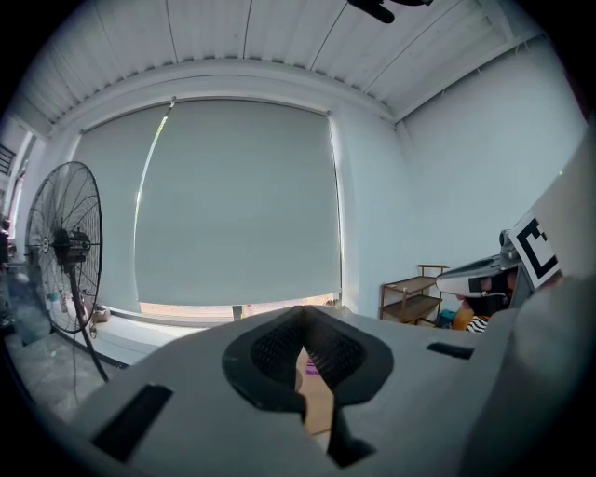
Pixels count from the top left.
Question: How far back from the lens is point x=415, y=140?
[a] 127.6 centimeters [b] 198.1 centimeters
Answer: a

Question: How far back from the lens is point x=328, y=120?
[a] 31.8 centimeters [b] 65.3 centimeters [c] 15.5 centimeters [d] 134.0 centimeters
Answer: d

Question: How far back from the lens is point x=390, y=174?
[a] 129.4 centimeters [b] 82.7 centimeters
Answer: a

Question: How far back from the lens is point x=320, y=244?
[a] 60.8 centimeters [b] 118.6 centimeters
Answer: b

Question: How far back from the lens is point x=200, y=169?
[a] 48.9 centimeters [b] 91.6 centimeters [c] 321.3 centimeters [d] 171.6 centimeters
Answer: b

